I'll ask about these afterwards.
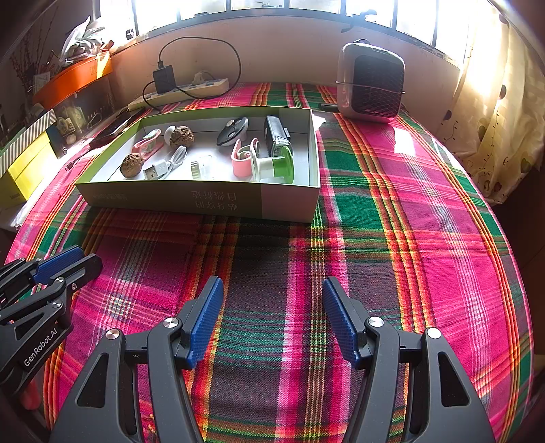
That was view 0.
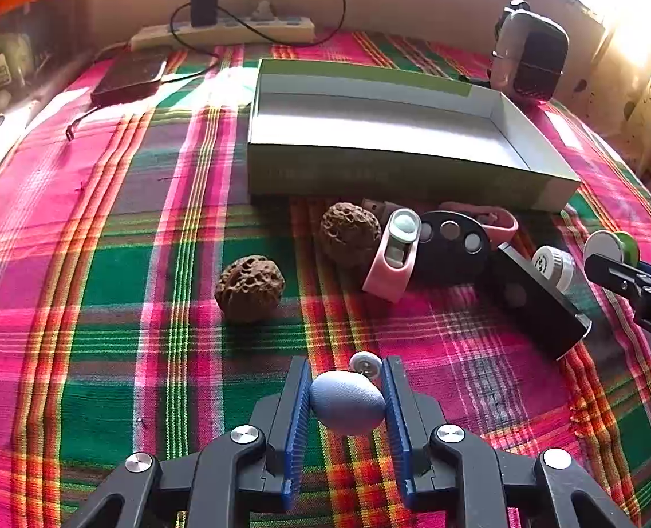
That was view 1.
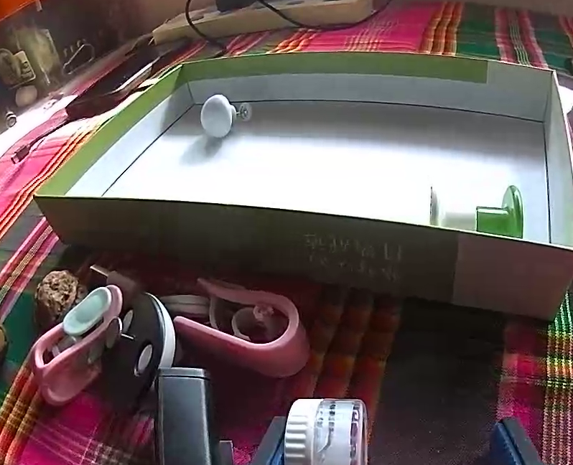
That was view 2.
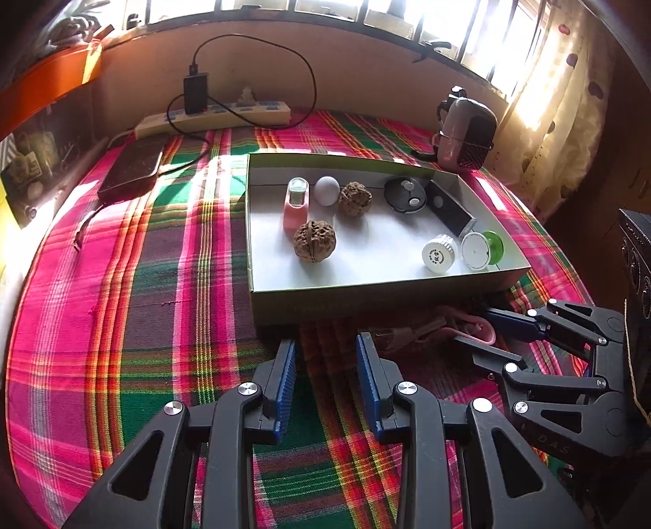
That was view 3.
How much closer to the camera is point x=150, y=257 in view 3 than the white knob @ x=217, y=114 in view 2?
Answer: 10.0 cm
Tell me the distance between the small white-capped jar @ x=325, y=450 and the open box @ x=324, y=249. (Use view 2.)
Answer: 6.9 cm
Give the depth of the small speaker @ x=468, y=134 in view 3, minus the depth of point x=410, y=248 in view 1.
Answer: 12.7 cm
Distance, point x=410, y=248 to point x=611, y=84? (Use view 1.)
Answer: 83.8 cm
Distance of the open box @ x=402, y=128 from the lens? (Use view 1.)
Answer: 27.5 cm
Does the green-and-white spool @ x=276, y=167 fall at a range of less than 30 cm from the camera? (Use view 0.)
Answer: yes
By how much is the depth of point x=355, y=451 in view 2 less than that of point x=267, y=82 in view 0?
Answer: 35.1 cm
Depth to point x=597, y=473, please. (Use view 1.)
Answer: 11.3 cm
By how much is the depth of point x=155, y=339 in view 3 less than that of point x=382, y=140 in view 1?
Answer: 13.9 cm
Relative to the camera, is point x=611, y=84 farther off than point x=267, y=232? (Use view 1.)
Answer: yes
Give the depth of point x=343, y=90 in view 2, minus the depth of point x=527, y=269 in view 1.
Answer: 10.7 cm
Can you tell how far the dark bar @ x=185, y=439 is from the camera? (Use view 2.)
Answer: 10.4 cm
